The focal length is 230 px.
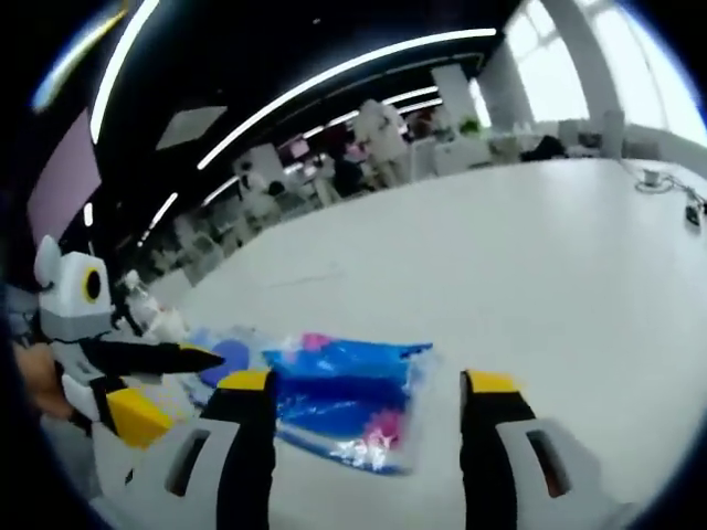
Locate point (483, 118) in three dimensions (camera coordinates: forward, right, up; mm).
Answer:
(3977, 2654, 3401)

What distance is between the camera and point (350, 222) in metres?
0.62

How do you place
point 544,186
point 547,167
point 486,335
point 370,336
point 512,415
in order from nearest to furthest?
point 512,415
point 486,335
point 370,336
point 544,186
point 547,167

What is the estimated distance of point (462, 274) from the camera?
0.834 feet

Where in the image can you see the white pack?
(227, 359)

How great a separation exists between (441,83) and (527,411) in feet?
19.17

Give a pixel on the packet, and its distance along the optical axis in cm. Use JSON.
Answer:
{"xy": [343, 403], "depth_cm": 15.0}

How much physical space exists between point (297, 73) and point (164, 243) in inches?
171.32

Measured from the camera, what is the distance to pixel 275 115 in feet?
12.78

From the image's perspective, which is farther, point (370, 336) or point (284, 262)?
point (284, 262)

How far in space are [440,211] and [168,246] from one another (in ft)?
18.38

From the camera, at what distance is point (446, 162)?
252.7 centimetres

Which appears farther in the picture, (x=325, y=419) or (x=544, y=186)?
(x=544, y=186)

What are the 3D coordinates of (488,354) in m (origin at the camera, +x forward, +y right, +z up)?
(0.154, 0.095, -0.066)

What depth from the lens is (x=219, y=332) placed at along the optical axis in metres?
0.30

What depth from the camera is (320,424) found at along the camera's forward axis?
142mm

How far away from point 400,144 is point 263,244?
2087mm

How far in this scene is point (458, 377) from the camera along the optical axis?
15.0 cm

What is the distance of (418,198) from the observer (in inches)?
24.32
